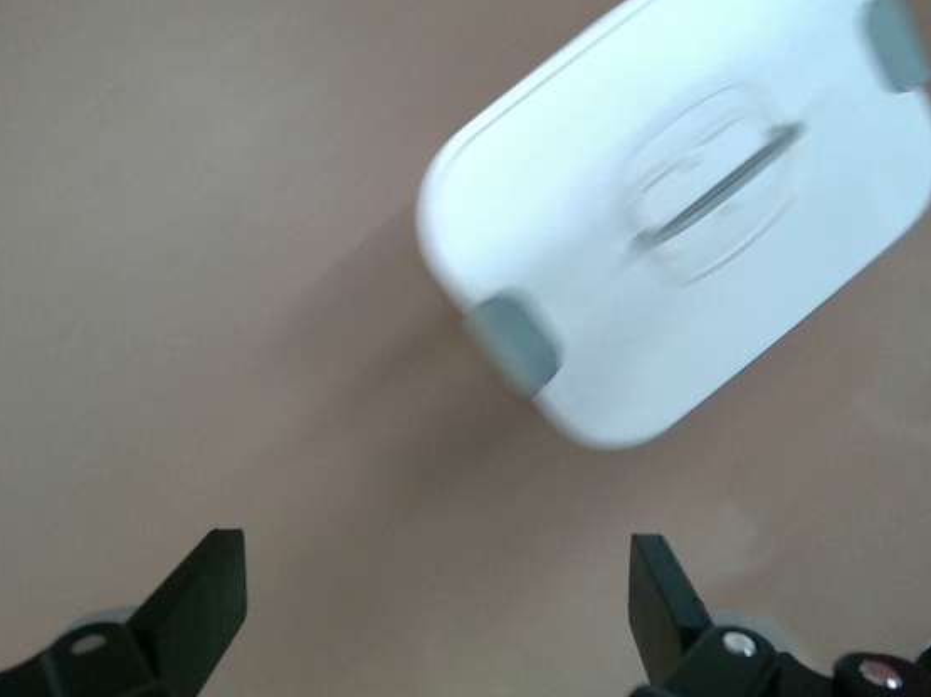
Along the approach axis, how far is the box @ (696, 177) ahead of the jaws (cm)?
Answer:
25.4 cm or so.
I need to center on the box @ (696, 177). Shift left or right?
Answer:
I'm going with right.
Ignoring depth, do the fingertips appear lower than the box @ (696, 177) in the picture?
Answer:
Yes.
